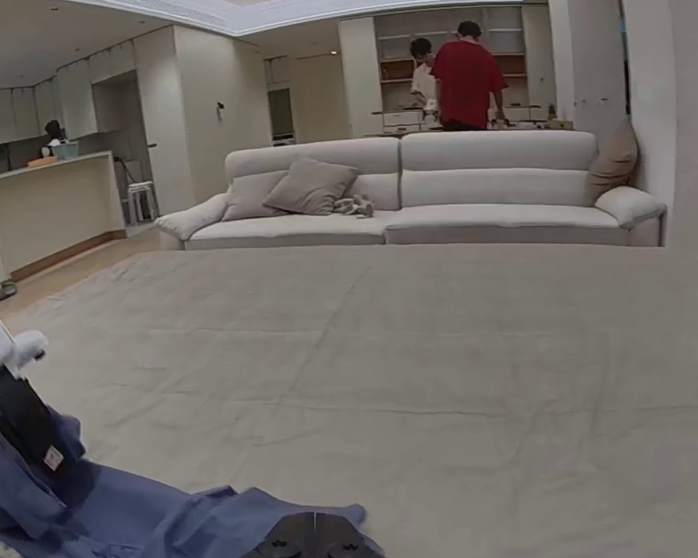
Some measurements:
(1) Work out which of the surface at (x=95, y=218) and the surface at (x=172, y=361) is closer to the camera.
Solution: the surface at (x=172, y=361)
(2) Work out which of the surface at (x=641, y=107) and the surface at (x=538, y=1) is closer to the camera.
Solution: the surface at (x=641, y=107)
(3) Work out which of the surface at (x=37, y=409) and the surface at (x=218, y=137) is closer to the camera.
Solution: the surface at (x=37, y=409)
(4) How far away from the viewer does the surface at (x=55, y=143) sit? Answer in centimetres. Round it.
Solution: 457 centimetres
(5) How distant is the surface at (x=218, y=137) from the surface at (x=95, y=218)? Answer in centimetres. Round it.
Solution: 200 centimetres
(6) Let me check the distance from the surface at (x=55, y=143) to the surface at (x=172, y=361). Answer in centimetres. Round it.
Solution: 532 centimetres
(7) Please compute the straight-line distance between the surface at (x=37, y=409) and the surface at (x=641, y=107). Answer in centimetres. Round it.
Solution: 257 centimetres
